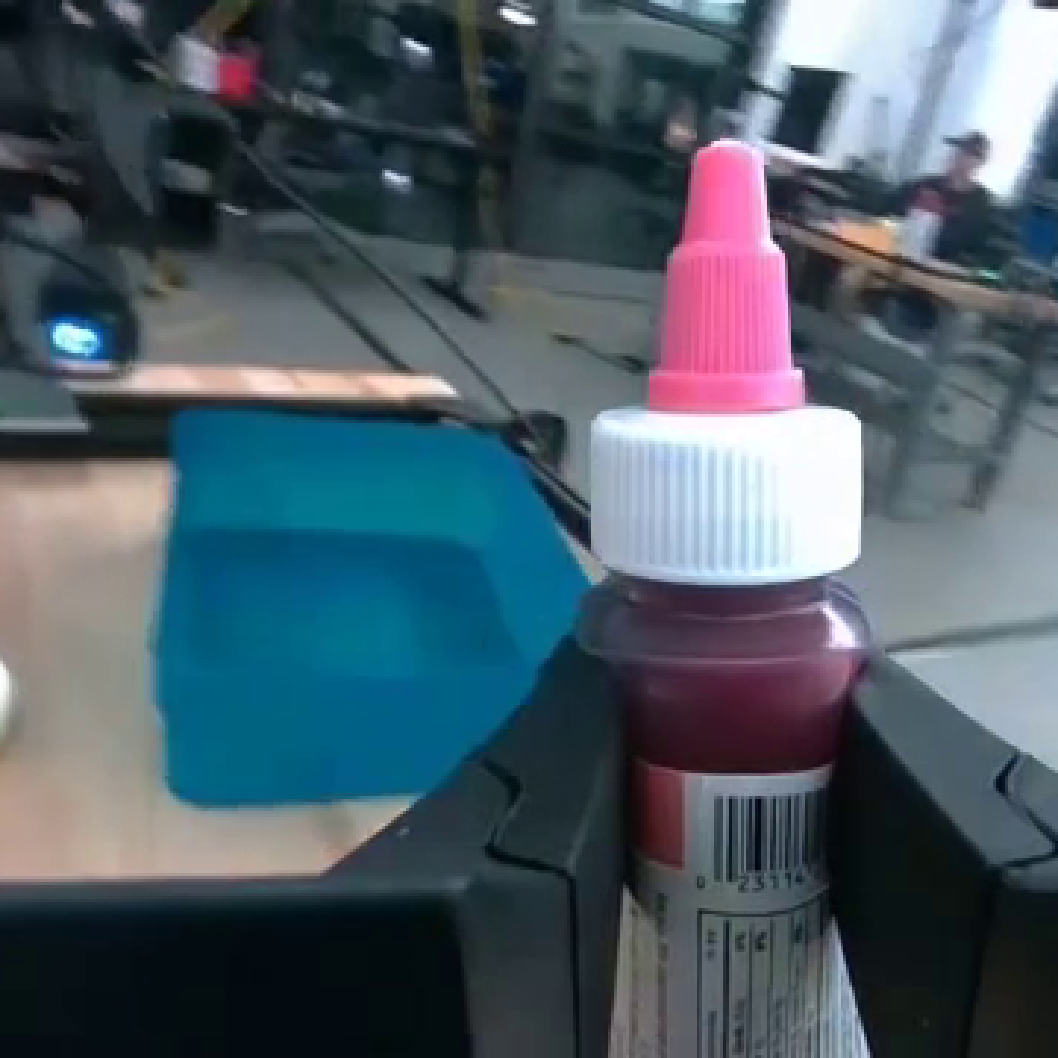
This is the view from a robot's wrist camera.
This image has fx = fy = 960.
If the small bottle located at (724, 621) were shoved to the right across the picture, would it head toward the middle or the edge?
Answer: The edge.
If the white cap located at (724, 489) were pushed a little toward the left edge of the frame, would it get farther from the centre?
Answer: No.
